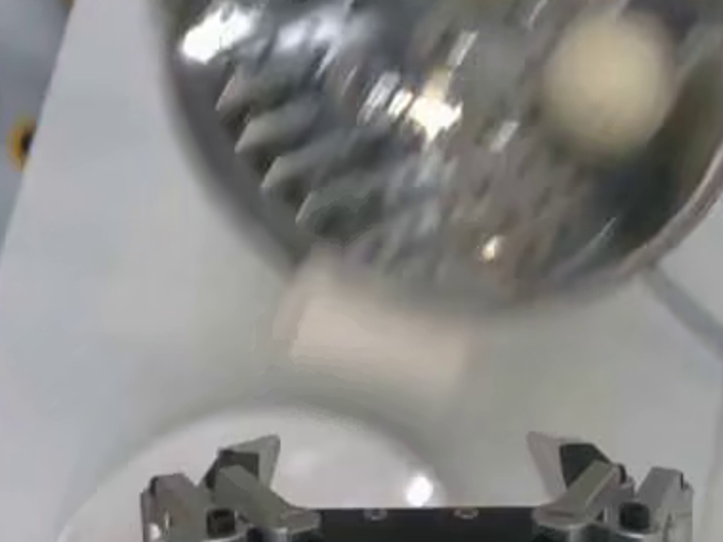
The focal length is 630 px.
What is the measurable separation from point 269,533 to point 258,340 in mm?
326

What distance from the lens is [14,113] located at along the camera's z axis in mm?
907

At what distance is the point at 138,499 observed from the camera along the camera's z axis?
0.430 meters

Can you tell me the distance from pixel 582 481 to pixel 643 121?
23.5cm

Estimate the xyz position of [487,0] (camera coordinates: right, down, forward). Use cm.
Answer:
(7.1, -15.2, 36.1)

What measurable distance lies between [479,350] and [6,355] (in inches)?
13.71

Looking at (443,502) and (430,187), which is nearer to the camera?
(430,187)

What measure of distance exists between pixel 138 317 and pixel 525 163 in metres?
0.289

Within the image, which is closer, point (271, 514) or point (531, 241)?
point (271, 514)

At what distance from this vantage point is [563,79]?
1.127ft

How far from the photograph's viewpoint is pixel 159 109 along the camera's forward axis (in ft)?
1.544

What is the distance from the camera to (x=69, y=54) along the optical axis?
463mm

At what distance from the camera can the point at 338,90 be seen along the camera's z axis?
34.3 cm

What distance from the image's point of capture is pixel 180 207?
46.8 centimetres

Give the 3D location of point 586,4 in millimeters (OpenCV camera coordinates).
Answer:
(125, -147, 351)

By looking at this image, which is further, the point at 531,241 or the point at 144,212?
the point at 144,212

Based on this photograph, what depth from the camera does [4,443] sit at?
433 millimetres

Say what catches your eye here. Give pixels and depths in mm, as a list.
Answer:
- steamer (336,136): 341 mm
